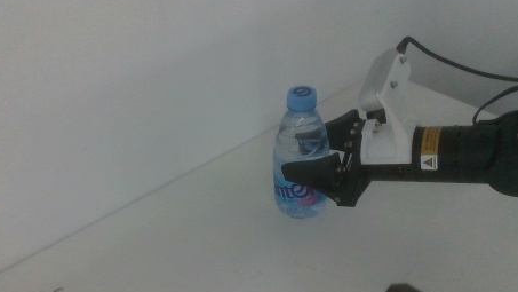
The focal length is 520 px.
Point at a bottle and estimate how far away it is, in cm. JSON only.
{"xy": [301, 144], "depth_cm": 56.9}
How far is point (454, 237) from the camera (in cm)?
59.7
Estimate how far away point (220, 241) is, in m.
0.64
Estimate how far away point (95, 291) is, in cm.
60.5
